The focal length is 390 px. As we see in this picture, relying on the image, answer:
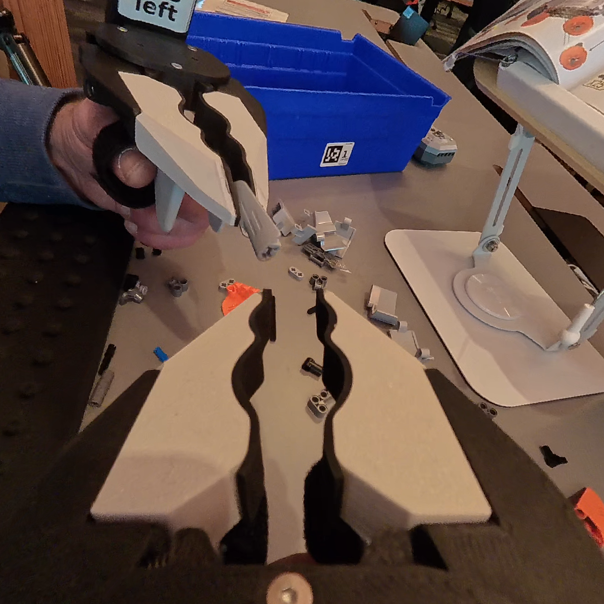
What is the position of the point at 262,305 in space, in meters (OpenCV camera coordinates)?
(-0.013, 0.002, 0.121)

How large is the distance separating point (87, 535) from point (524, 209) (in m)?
0.651

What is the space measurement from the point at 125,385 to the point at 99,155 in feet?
0.450

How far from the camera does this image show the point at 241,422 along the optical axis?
7.7 cm

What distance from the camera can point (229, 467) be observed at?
6.8cm

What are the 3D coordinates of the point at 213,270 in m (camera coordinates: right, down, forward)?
(-0.078, -0.025, 0.340)

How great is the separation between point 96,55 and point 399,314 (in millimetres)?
284

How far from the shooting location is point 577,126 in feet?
0.868

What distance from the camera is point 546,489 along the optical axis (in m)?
0.066

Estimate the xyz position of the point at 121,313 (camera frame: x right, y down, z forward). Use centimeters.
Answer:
(-13.4, 1.0, 28.5)

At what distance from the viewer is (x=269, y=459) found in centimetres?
23.5

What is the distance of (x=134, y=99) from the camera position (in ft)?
0.587

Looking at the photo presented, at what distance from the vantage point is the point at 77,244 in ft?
0.962

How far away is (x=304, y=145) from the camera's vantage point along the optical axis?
448mm

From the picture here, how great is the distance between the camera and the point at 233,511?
68mm
